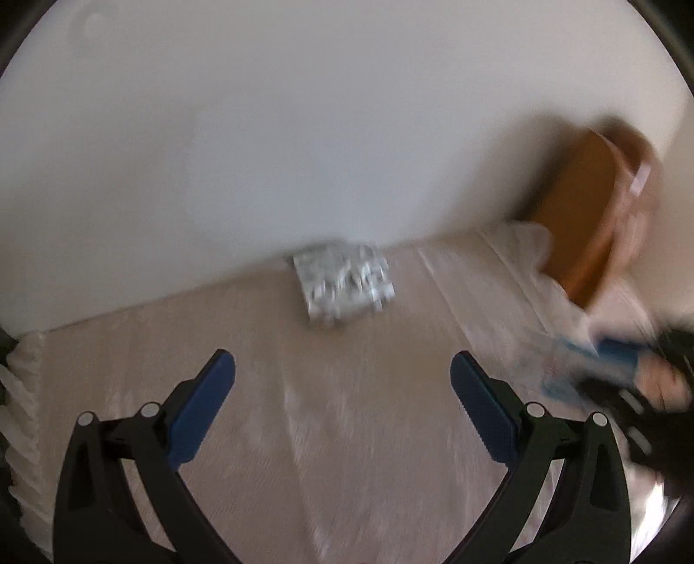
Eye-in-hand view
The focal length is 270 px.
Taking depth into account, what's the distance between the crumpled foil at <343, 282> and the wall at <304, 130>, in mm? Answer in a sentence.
From the crumpled foil at <343, 282> to the wall at <304, 130> it is 116mm.
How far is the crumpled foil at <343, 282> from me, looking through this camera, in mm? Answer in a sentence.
The crumpled foil at <343, 282> sits 208mm from the camera.
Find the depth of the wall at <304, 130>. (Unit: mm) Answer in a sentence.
The wall at <304, 130> appears at a camera distance of 152mm.
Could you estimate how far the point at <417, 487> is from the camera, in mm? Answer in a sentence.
Along the camera's viewing axis, the point at <417, 487> is 143mm out.
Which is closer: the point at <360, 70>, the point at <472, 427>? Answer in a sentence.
Of the point at <360, 70> and the point at <472, 427>, nearest the camera position is the point at <360, 70>.
